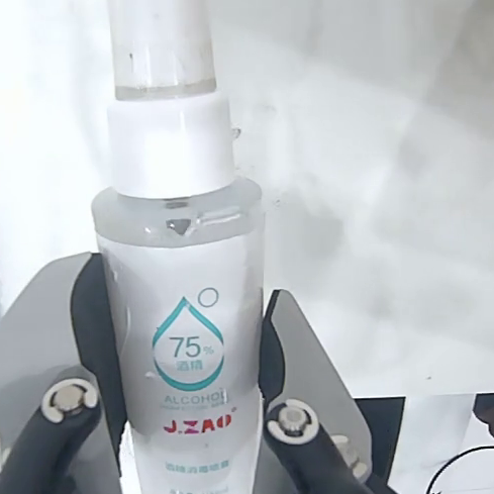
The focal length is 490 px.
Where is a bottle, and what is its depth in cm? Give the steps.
Pixel: (178, 222)
Edges: (98, 241), (262, 213)
Apparent size = √((262 - 98)² + (241 - 213)²) = 166 px
Physical size ≈ 3.7 cm
Depth = focal length · physical size / apparent size = 490 · 3.7 / 166 = 10.9 cm
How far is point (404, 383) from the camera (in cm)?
27.7
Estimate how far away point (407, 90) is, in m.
0.19
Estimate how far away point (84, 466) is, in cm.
8.8
